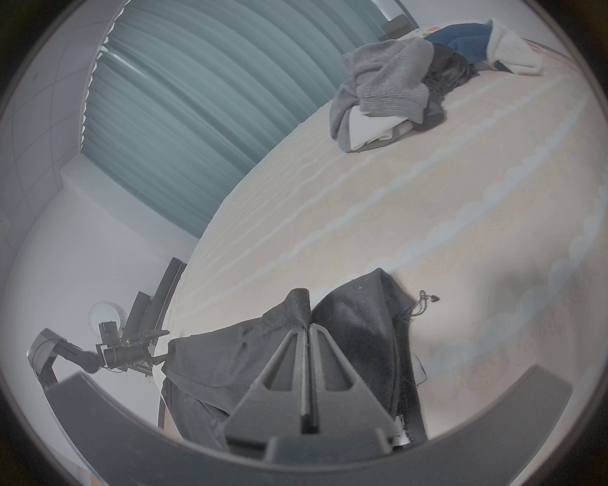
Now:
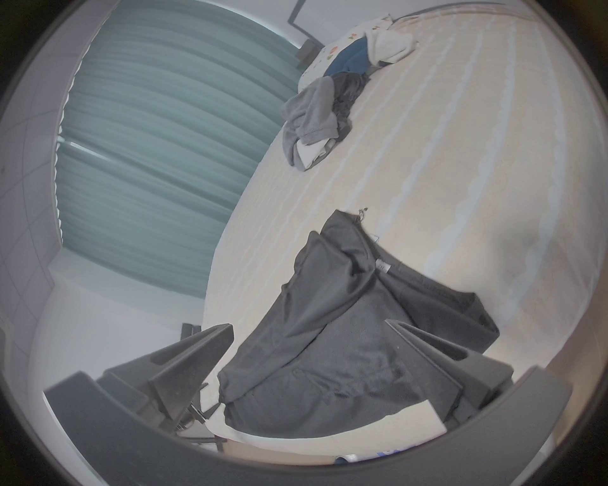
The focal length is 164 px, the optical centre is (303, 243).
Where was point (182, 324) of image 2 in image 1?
[172, 259]
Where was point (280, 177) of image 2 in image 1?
[313, 148]
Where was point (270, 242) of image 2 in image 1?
[265, 232]
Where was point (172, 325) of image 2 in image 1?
[164, 256]
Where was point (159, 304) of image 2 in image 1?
[156, 232]
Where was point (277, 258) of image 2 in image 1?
[261, 263]
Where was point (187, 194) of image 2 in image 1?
[215, 132]
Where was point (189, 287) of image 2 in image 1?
[190, 225]
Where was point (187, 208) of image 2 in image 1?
[211, 147]
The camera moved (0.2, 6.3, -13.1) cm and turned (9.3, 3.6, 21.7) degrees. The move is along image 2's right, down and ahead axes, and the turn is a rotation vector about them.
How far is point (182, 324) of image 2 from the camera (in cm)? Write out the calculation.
Same point in image 1: (172, 259)
Lens distortion: too large to triangulate
Depth ≈ 185.5 cm
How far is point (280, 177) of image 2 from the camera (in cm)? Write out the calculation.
Same point in image 1: (313, 148)
Lens distortion: too large to triangulate
Depth ≈ 57.0 cm
